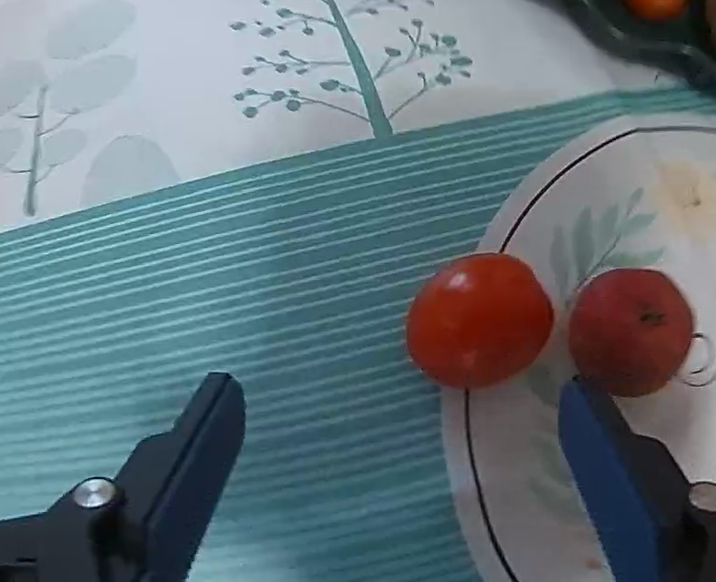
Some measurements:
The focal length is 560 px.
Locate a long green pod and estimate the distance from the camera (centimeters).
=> I can't answer that: there isn't a long green pod in the photo.
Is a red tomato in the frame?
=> Yes
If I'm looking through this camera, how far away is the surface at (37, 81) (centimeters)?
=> 19.4 cm
